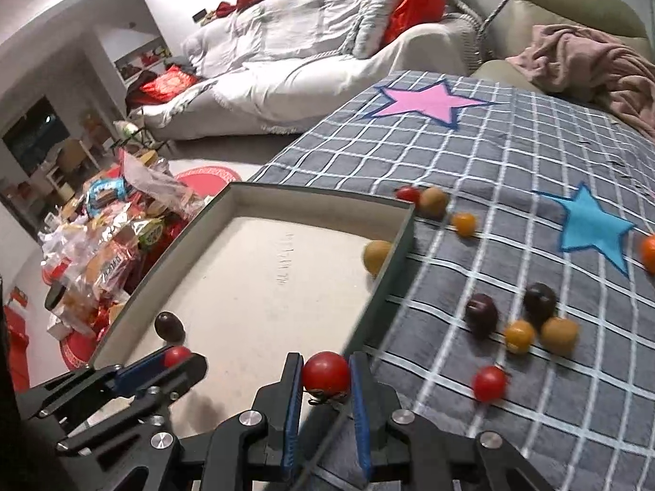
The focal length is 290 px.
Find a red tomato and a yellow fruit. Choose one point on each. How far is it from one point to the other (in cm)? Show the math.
Red tomato: at (325, 372), depth ~ 10.8 cm
Yellow fruit: at (375, 254), depth ~ 20.5 cm
Difference across the image ~ 6.7 cm
Depth difference = 20.5 - 10.8 = 9.7 cm
Straight-line distance = sqrt(difference across the image**2 + depth difference**2) = sqrt(6.7**2 + 9.7**2) = 11.8 cm
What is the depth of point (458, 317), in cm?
18.8
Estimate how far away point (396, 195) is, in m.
0.252
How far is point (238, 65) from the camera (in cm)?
162.0
